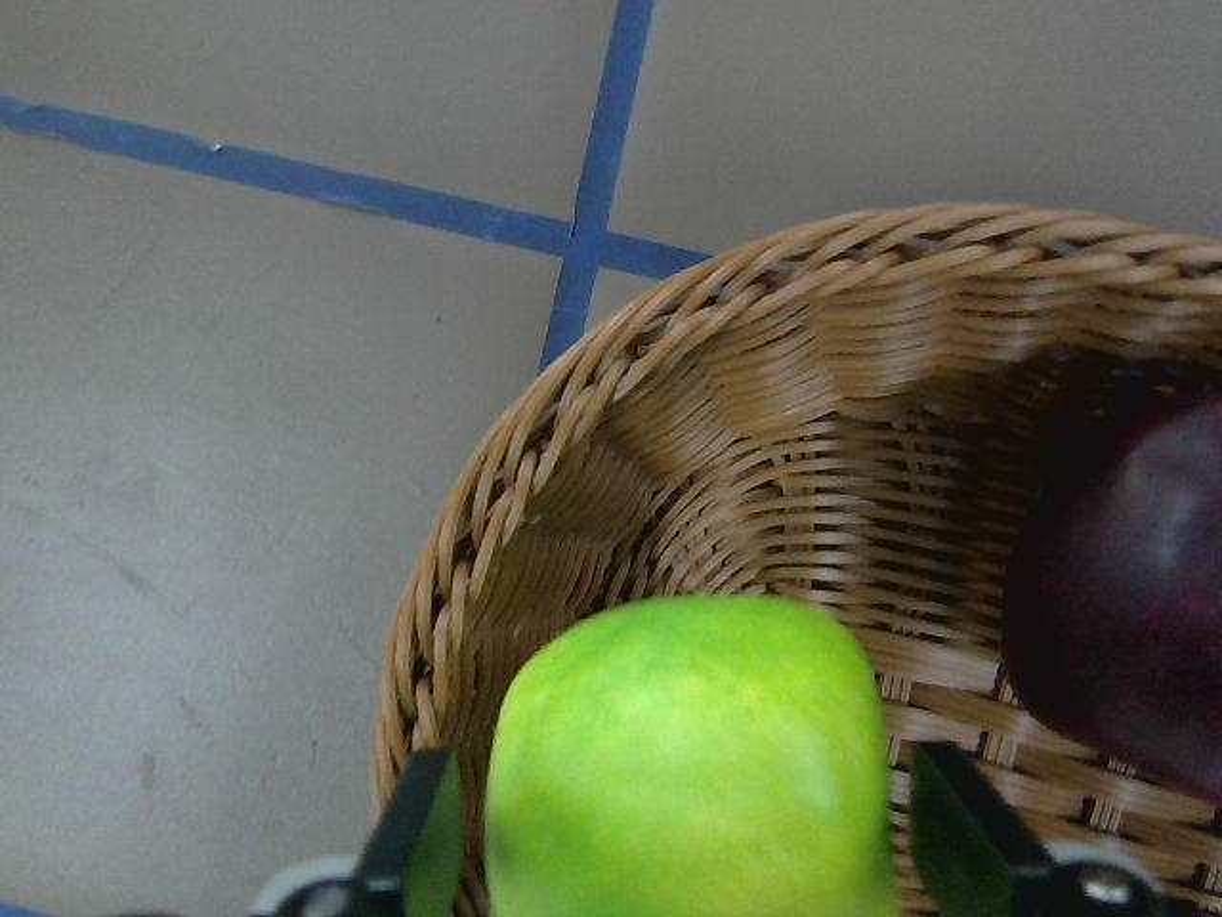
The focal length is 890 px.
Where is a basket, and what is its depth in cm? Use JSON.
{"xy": [808, 421], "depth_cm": 23.4}
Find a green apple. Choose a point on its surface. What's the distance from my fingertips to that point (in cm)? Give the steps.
Where the fingertips would meet: pixel (680, 778), depth ≈ 16.0 cm
Green apple: pixel (690, 749), depth ≈ 16.8 cm
Forward = object depth - fingertip depth = 16.8 - 16.0 = 0.8 cm
Right of the fingertips ≈ 0.2 cm
Down from the fingertips ≈ -0.3 cm
Distance = √(forward² + right² + down²) = √(0.8² + 0.2² + (-0.3)²) = 0.9 cm
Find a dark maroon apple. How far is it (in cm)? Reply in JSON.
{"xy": [1114, 581], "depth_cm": 18.6}
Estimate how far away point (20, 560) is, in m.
0.26
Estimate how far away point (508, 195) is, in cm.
24.7
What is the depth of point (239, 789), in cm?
26.3
